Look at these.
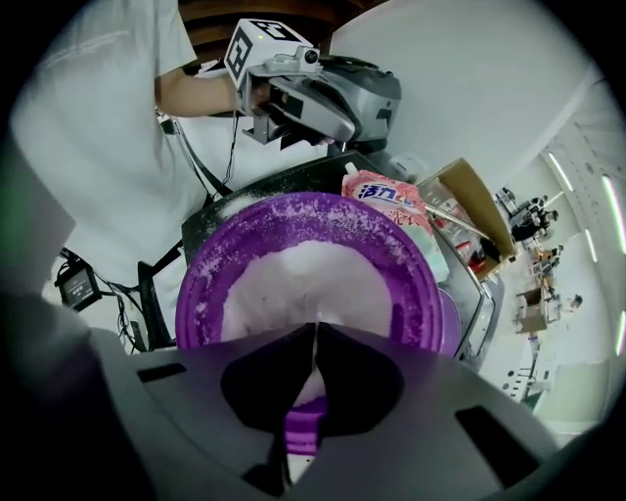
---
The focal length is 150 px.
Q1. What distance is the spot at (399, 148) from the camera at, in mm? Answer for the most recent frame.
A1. Roughly 887 mm

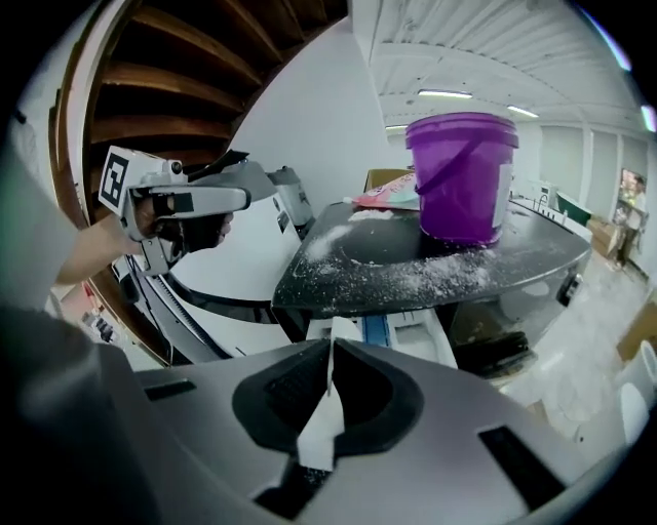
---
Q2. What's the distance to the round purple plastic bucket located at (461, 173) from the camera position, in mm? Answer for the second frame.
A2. Roughly 136 mm

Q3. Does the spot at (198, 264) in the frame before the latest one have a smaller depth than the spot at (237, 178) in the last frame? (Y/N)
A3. Y

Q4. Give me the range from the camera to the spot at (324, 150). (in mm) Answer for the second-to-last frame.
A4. Roughly 581 mm

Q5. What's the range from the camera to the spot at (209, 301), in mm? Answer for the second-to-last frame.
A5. Roughly 90 mm

